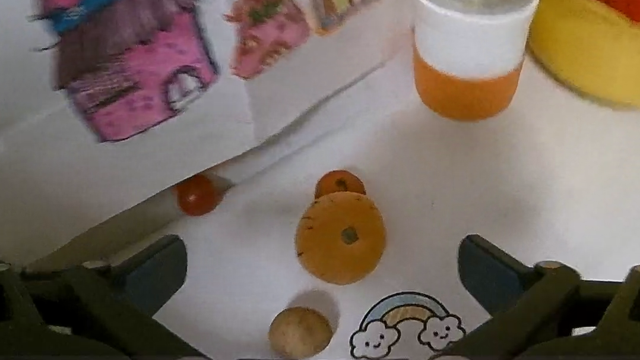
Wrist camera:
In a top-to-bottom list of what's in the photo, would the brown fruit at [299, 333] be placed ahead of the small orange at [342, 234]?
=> no
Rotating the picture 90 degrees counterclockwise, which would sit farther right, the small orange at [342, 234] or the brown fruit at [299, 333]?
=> the brown fruit
